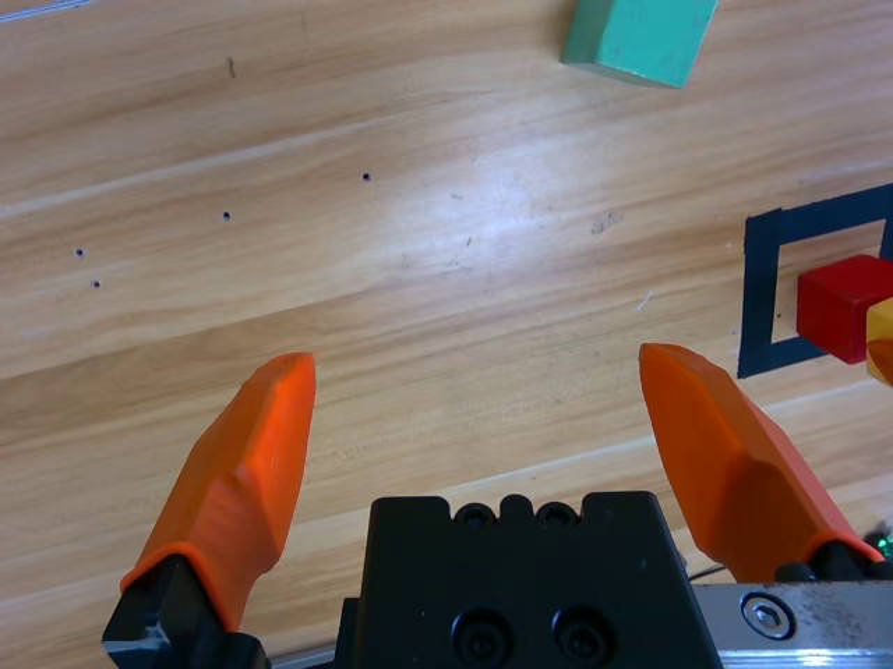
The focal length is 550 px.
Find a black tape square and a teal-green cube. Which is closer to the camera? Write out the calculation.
Black tape square: pixel (762, 300), depth ~ 31.3 cm
Teal-green cube: pixel (638, 38), depth ~ 20.4 cm
Compare the depths: 20.4 < 31.3
Answer: teal-green cube
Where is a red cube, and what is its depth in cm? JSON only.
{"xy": [842, 308], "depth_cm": 28.2}
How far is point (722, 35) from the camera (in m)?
0.25
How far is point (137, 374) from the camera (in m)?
0.28
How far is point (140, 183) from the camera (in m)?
0.24
